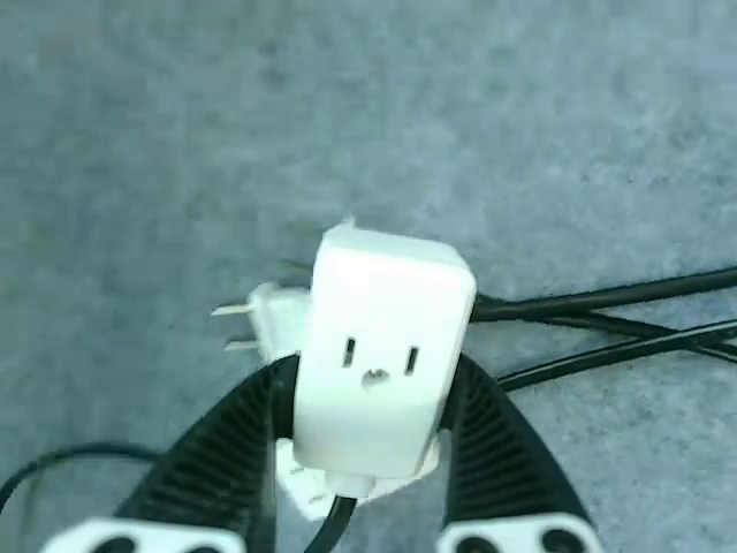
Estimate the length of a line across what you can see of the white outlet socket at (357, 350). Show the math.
Actual size ~ 3.2 cm
Endpoints: (304, 337), (453, 374)
Size in the image = sqrt((453 - 304)**2 + (374 - 337)**2) = 154 px
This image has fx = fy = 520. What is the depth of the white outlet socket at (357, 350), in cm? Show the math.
Distance = focal length * actual size / size in the image = 520 * 3.2 / 154 = 10.8 cm
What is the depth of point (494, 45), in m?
0.126
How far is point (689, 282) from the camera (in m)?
0.144
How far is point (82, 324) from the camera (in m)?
0.170
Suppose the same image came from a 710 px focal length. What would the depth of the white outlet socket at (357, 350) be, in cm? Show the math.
Distance = focal length * actual size / size in the image = 710 * 3.2 / 154 = 14.8 cm
